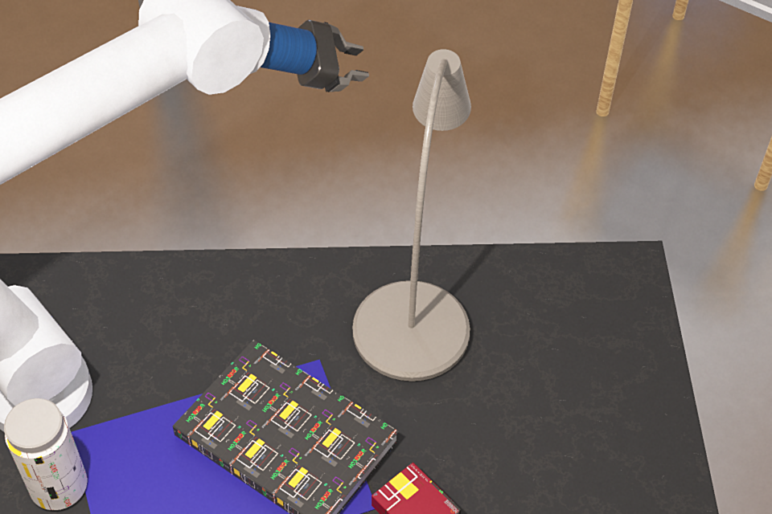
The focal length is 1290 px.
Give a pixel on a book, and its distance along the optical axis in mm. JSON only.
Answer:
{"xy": [285, 434], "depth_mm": 1573}

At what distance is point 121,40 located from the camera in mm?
1400

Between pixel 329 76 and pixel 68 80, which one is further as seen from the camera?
pixel 329 76

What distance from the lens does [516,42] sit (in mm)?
2998

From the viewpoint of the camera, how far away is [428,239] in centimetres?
264.2

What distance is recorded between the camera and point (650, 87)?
2916 millimetres

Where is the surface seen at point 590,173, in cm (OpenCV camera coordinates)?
(43.7, -17.8, 275.6)

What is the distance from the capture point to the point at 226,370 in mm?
1628

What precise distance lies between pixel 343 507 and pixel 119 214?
4.261 feet

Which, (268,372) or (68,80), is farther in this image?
(268,372)

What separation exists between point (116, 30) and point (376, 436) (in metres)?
1.731

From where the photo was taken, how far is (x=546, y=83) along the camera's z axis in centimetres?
292.0

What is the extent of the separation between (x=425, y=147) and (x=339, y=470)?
39.9 cm

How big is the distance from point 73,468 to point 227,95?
152.2cm

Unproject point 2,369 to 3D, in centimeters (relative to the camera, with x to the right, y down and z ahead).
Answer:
(-44.1, 13.0, 148.3)

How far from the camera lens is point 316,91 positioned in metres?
2.894

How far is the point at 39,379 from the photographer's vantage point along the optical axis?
4.962 feet

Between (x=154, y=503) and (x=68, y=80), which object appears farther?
(x=154, y=503)
